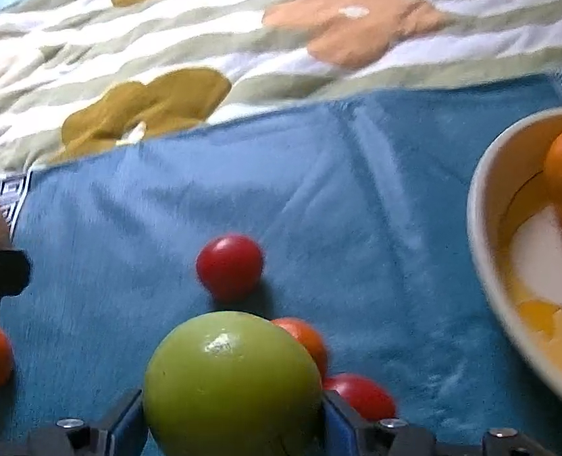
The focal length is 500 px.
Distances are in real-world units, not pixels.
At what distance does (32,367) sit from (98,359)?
4.1 centimetres

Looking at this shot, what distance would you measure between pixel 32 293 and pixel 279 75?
0.511 meters

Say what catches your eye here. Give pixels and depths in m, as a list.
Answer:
- green apple (230,399): 0.113 m
- bowl (486,217): 0.222 m
- teal blanket (354,188): 0.284 m

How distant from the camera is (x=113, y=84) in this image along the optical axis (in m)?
0.751

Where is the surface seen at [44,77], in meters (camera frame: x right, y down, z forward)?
(-0.421, -0.286, 0.822)

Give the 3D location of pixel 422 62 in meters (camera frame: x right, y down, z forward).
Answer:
(0.208, -0.243, 0.688)

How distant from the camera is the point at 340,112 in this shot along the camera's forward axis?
1.079 feet

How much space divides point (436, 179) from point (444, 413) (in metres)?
0.136

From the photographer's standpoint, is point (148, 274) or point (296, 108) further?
point (296, 108)

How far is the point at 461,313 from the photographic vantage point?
0.736 feet

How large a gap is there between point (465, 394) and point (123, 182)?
239 millimetres

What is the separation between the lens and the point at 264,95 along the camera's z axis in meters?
0.669

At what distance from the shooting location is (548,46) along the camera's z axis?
65.9cm

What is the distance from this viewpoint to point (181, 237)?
10.97 inches

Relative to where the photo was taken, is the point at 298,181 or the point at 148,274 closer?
the point at 148,274

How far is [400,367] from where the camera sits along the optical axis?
21.3cm

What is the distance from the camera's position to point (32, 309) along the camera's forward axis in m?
0.261

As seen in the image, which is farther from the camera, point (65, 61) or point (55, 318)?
point (65, 61)
